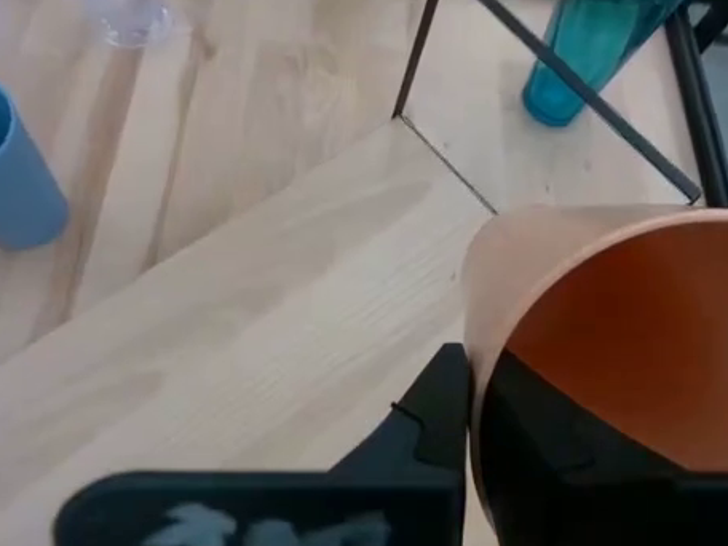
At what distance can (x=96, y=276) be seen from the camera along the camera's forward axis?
0.393 m

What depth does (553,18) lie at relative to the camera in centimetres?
42.4

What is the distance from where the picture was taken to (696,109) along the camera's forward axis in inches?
19.59

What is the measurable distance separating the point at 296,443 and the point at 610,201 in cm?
34.9

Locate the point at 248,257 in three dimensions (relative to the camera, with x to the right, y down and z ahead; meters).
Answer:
(-0.077, -0.010, 0.362)

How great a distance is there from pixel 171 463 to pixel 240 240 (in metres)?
0.147

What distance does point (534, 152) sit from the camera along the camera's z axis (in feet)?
1.554

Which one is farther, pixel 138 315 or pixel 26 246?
pixel 26 246

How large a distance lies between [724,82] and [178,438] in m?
2.100

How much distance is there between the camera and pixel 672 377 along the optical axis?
132mm

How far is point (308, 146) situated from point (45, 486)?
301 millimetres

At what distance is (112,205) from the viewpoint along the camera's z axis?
416 millimetres

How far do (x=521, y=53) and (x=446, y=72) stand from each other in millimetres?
90

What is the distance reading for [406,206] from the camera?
38.8cm

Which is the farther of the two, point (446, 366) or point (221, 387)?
point (221, 387)

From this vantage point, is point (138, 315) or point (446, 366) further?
point (138, 315)

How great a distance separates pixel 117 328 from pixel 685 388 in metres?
0.316

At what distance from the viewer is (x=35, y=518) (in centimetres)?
29.4

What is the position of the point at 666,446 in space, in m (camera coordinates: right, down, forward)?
(0.077, 0.044, 0.123)

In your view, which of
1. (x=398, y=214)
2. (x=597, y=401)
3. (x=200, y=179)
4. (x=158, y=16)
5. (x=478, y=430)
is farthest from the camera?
(x=158, y=16)

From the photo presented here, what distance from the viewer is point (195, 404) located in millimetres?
323

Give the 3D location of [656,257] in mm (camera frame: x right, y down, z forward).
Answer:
(81, -4, 135)

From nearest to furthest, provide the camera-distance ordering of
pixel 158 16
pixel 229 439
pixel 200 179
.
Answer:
pixel 229 439
pixel 200 179
pixel 158 16
